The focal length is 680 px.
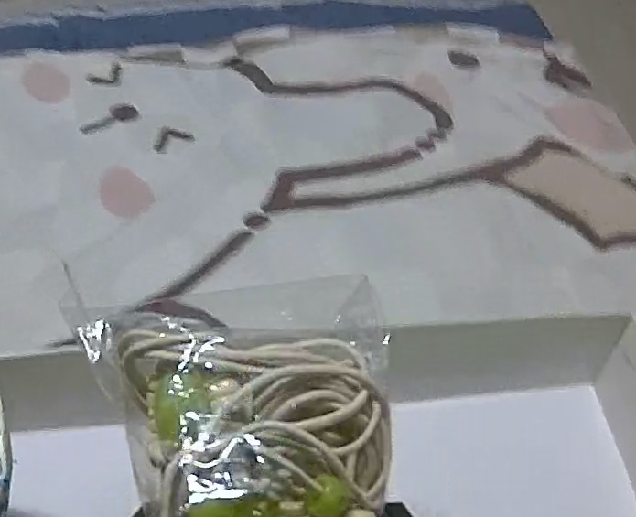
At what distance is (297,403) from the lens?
134mm

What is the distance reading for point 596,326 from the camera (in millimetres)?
277

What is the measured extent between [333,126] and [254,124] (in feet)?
0.160

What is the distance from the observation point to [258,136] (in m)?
0.413

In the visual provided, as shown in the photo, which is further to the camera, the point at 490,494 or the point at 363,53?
the point at 363,53

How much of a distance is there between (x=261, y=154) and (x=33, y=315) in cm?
16.4

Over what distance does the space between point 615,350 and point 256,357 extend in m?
0.209

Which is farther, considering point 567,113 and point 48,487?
point 567,113

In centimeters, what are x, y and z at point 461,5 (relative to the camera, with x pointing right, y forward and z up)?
(12.8, 57.0, 22.8)

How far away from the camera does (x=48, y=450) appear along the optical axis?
0.848 ft

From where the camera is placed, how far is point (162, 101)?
1.428ft

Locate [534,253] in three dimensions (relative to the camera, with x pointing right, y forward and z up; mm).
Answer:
(117, 355, 5)

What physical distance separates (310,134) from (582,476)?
0.254m

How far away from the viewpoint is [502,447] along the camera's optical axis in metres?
0.278

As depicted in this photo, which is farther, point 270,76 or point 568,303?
point 270,76

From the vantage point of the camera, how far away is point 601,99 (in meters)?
0.473

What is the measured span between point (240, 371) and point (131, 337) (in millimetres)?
24

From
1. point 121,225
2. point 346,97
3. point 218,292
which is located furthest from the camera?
point 346,97

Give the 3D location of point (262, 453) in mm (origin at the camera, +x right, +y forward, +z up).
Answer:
(-11, 127, -37)

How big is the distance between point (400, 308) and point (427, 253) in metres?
0.042

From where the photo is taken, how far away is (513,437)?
0.282 m

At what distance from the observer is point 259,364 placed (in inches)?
5.42

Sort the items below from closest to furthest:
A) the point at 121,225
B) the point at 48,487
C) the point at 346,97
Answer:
1. the point at 48,487
2. the point at 121,225
3. the point at 346,97
